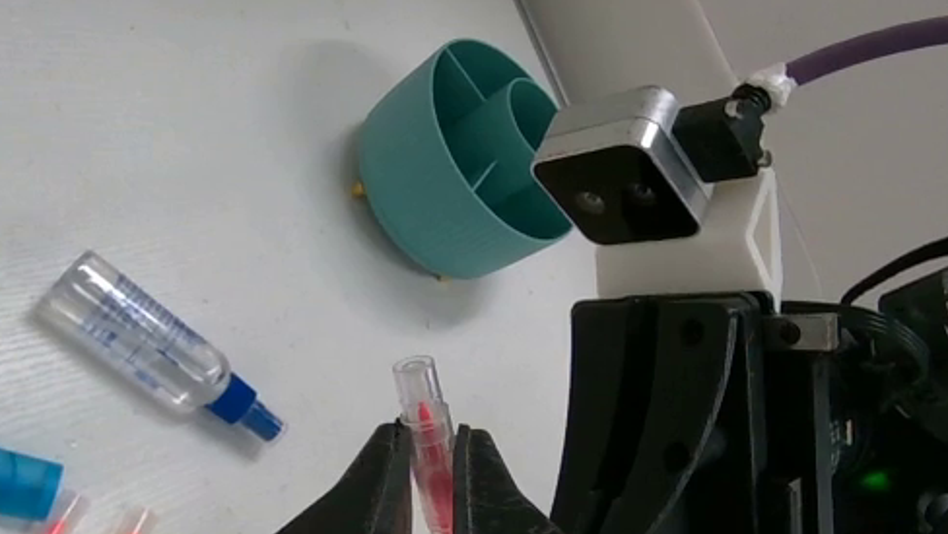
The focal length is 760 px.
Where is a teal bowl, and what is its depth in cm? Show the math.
Location: (453, 136)
Opposite edges: (420, 66), (513, 260)
Apparent size = √((513 − 420)² + (260 − 66)²) = 215 px
Actual size ≈ 13.5 cm
Depth = focal length × actual size ÷ apparent size = 760 × 13.5 ÷ 215 = 47.7 cm
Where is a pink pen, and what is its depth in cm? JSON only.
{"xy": [422, 408], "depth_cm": 13.8}
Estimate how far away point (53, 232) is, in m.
0.368
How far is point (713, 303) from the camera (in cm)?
19.7
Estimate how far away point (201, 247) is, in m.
0.424
